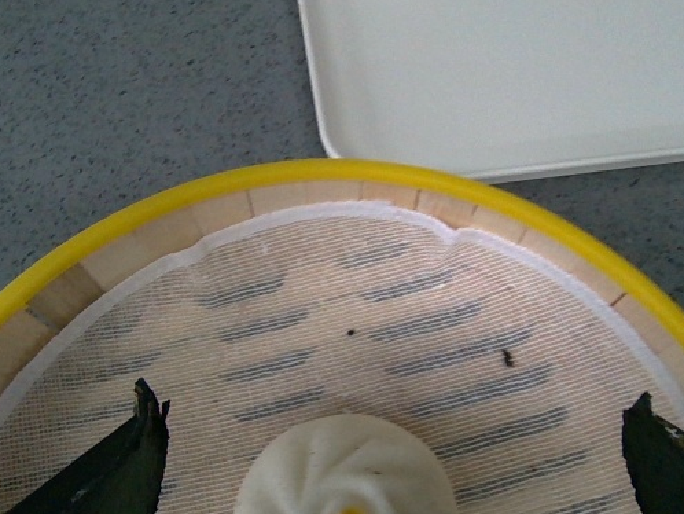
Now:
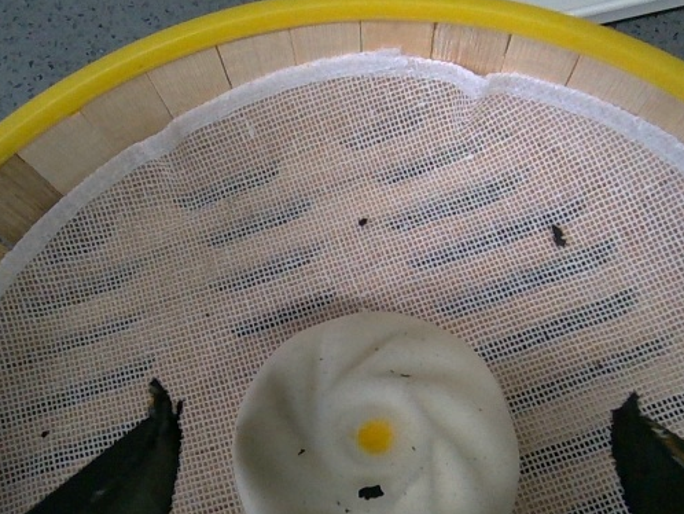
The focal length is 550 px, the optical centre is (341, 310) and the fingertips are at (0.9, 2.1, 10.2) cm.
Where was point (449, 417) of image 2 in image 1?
[410, 508]
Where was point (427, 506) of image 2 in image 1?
out of view
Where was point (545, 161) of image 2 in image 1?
[502, 296]
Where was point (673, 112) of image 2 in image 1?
[595, 276]
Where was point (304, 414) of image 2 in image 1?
[296, 498]
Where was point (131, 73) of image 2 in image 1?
[176, 204]
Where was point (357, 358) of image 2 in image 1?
[341, 455]
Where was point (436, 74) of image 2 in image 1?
[418, 222]
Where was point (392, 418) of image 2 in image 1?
[366, 507]
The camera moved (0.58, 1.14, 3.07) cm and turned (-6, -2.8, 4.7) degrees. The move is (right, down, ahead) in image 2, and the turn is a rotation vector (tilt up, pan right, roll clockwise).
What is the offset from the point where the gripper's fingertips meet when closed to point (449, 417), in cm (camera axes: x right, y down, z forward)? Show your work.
In image 1: (410, 508)
Lens distortion: small
Without the rotation = (410, 508) rotated by (6, 2.8, -4.7) degrees = (448, 439)
Disparity in y = 439 - 417 = 22 px
Pixels from centre = 439 - 310 = 129 px
Depth = (focal length * move down - pixels from centre * move ahead) / disparity = (550 * 1.14 - 129 * 3.07) / 22 = (627 - 396.03) / 22 = 230.97 / 22 = 10.5 cm
Right of the camera = (x - centre x) * depth / focal length = (449 - 341) * 10.5 / 550 = 2.1 cm
Down from the camera = (y - centre y) * depth / focal length = (417 - 310) * 10.5 / 550 = 2.0 cm
Offset = (right, down, depth) - fingertips = (2.1, 2.0, 10.5) - (0.9, 2.1, 10.2) = (1.2, -0.1, 0.3) cm
Would the fingertips close on that exact spot? yes
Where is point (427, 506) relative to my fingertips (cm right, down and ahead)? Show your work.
In image 1: out of view, so can't triangulate
Estimated depth: about 9.3 cm
Right of the camera = (x - centre x) * depth / focal length = (427 - 341) * 9.3 / 550 = 1.5 cm
Down from the camera = (y - centre y) * depth / focal length = (506 - 310) * 9.3 / 550 = 3.3 cm
Offset = (right, down, depth) - fingertips = (1.5, 3.3, 9.3) - (0.9, 2.1, 10.2) = (0.6, 1.2, -0.9) cm
Would the fingertips close on that exact spot? yes
